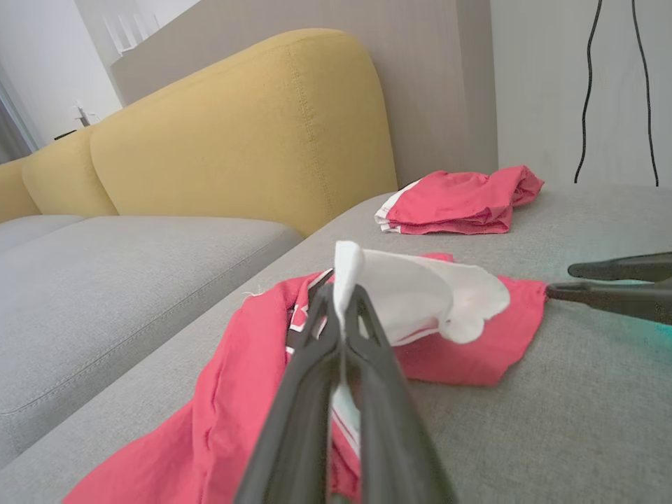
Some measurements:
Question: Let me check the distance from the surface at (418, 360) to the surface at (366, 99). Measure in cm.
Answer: roughly 67.6 cm

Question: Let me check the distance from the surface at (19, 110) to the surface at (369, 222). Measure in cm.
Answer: roughly 314.8 cm

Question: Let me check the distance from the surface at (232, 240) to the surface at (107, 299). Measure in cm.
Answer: roughly 22.1 cm

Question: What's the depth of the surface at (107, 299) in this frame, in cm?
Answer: It's about 51.5 cm away.

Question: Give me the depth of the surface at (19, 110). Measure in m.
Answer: About 2.401 m from the camera.

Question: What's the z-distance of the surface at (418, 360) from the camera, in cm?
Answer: I'd say 21.4 cm.

